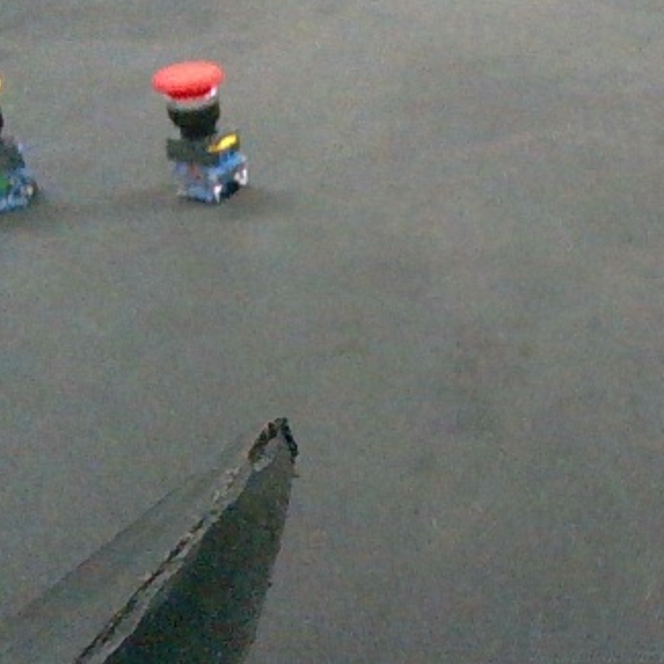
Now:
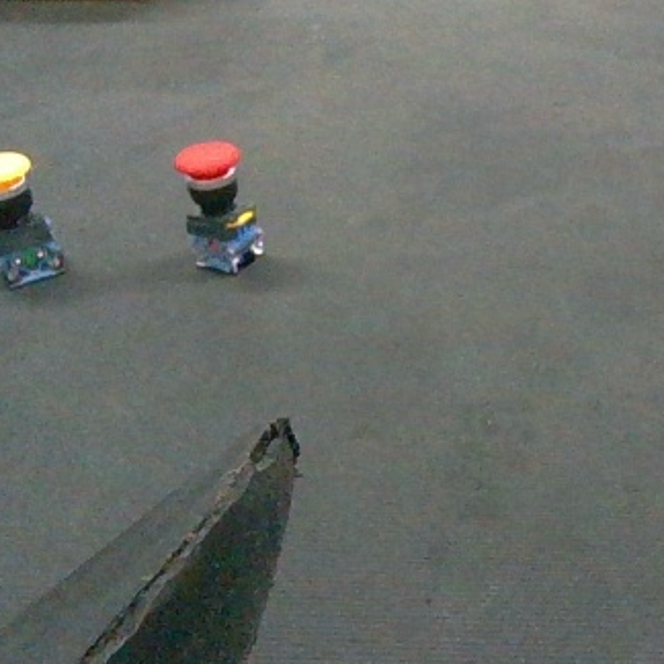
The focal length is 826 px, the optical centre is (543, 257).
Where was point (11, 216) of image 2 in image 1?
out of view
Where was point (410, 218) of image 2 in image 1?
[402, 153]
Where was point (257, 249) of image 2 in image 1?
[241, 178]
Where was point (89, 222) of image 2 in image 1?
[66, 156]
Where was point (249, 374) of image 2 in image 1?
[228, 294]
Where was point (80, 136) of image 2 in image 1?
[61, 80]
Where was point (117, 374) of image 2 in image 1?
[89, 294]
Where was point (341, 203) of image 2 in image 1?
[330, 140]
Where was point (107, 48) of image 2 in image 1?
[93, 3]
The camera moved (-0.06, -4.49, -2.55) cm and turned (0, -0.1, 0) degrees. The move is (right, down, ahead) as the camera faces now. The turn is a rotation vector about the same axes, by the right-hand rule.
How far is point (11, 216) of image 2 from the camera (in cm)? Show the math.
Match in image 1: out of view, so can't triangulate
Depth by eye ≈ 50.0 cm
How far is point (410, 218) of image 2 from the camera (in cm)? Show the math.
Match in image 1: (402, 153)
Lens distortion: small
With the camera's turn undone = (402, 153) rotated by (0, 0.1, 0) degrees = (403, 153)
Parallax in y = 153 − 218 = -65 px
Pixels from centre = 153 − 257 = -104 px
Depth = (focal length × move down − pixels from centre × move ahead) ÷ parallax = (826 × (-4.49) − (-104) × (-2.55)) ÷ (-65) = (-3708.74 − 265.2) ÷ (-65) = -3973.94 ÷ (-65) = 61.1 cm
